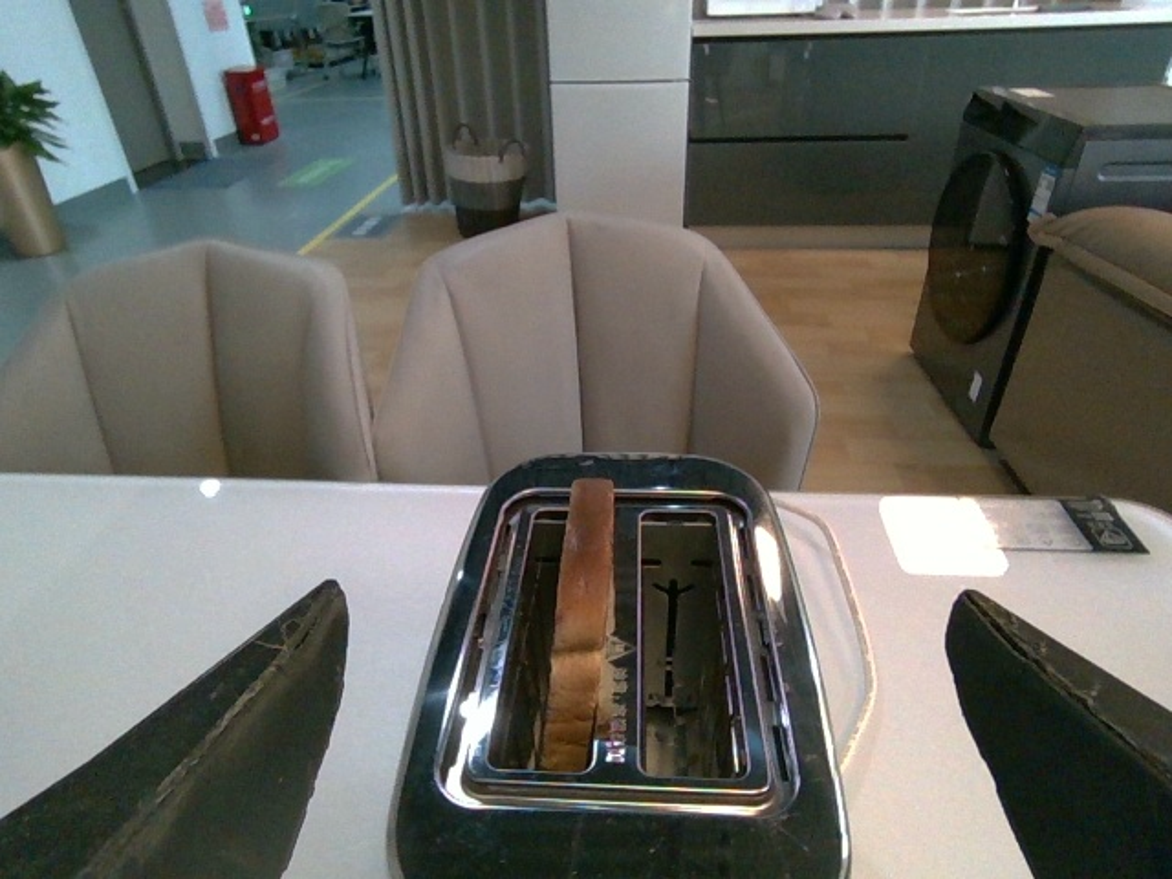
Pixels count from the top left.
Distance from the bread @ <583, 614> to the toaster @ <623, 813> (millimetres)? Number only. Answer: 68
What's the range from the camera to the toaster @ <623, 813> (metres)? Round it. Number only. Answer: 0.23
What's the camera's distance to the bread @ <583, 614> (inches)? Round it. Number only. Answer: 11
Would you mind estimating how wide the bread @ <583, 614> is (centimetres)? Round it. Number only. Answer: 2
